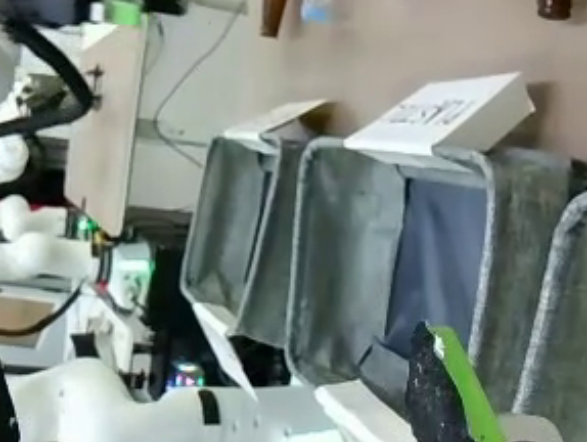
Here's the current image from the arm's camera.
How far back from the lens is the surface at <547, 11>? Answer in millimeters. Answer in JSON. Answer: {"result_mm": 500}
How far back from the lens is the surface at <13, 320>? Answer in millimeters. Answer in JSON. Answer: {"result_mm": 2167}
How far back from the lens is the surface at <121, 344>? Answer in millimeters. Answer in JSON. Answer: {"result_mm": 2061}
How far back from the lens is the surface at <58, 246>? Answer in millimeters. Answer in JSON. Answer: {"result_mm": 2060}
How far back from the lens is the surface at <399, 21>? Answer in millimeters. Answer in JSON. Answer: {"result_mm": 740}
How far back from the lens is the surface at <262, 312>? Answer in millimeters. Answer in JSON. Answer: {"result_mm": 756}
